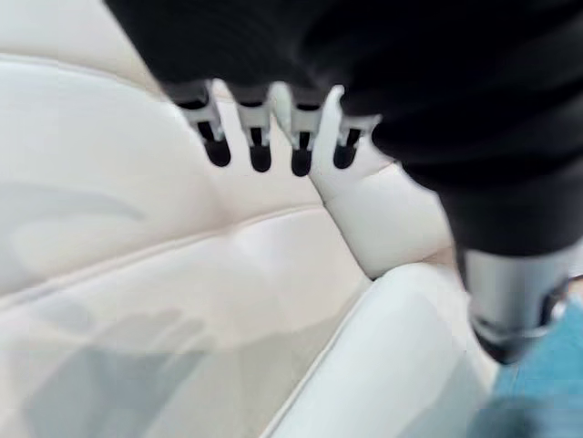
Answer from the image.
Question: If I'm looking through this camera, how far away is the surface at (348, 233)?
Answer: 50 centimetres or so.

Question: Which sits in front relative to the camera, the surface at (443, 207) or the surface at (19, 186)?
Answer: Going with the surface at (443, 207).

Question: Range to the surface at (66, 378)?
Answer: I'd say 15 centimetres.

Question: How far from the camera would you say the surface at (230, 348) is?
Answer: 23 centimetres or so.

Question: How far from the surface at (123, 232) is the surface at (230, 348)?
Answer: Straight line: 12 centimetres.

